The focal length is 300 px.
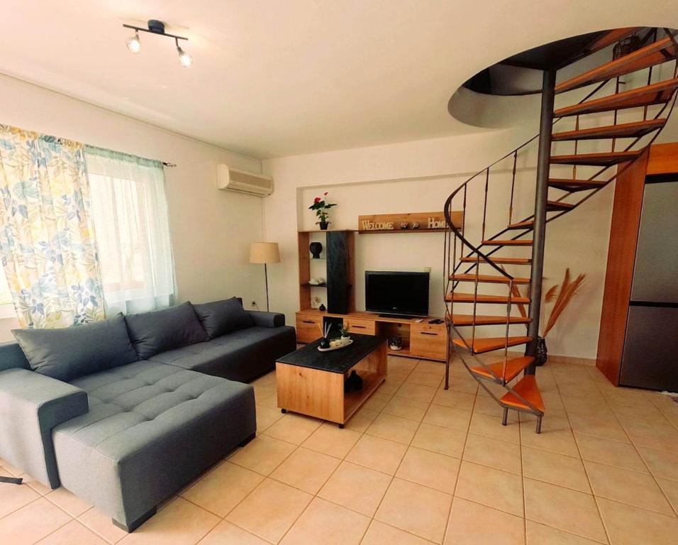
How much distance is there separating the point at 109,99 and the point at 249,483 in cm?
320

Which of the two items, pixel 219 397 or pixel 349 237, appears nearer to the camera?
pixel 219 397

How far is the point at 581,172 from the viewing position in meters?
3.22

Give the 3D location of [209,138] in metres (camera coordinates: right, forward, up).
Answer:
(-1.54, 3.60, 1.59)

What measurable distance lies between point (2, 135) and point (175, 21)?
5.51 feet

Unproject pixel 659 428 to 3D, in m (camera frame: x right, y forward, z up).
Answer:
(2.40, 2.27, -1.17)

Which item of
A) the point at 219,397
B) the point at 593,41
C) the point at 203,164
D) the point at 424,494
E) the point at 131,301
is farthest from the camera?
the point at 203,164

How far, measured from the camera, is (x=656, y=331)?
8.87 feet

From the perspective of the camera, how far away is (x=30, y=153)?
2.33 meters

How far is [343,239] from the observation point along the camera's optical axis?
399 cm

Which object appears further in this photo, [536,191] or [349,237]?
[349,237]

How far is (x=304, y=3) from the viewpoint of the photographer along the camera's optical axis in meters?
1.55

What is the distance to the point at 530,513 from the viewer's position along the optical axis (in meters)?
1.57

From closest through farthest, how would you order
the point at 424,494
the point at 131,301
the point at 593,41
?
the point at 424,494
the point at 593,41
the point at 131,301

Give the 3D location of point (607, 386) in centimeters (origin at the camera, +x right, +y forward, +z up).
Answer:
(258, 291, -109)

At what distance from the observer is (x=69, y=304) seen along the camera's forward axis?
101 inches

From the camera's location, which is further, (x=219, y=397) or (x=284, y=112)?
(x=284, y=112)

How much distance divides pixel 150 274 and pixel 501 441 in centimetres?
351

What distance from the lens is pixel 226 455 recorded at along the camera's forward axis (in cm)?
205

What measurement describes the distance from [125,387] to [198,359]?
0.59 m

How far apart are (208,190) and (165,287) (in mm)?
1334

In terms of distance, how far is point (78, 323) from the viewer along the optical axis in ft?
8.56

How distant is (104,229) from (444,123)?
138 inches
